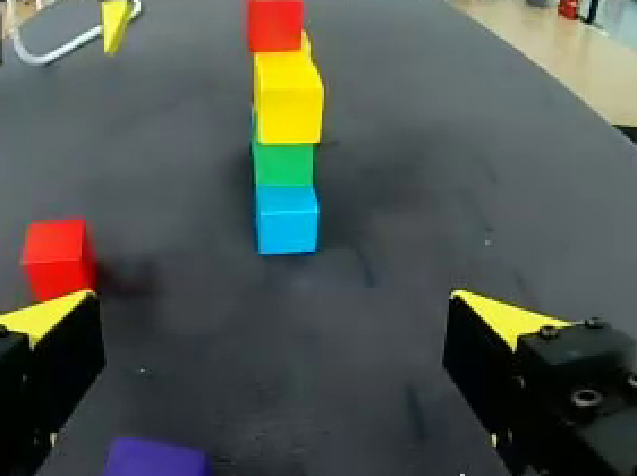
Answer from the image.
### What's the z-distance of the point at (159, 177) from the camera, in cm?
30 cm

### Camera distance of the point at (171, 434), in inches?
7 in

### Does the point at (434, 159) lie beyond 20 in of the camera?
nope

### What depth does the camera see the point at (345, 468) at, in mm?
170 mm

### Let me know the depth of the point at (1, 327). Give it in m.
0.07 m

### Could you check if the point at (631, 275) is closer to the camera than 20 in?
yep

